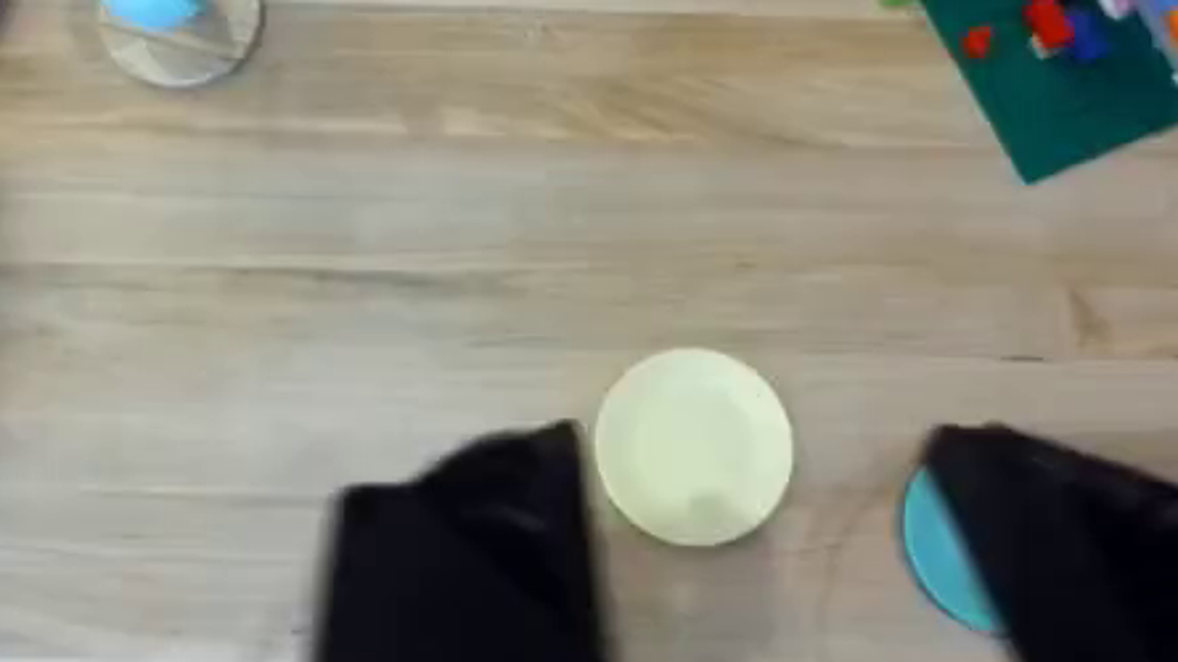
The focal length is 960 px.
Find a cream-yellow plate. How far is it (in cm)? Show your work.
Position in the image: (694, 430)
Edges: (596, 447), (792, 447)
Size in the image = 792 - 596 = 196 px
Physical size: about 11.3 cm
Depth = focal length * physical size / size in the image = 960 * 11.3 / 196 = 55.3 cm
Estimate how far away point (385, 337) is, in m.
0.577
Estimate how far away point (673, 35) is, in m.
0.627
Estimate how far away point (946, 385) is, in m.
0.578
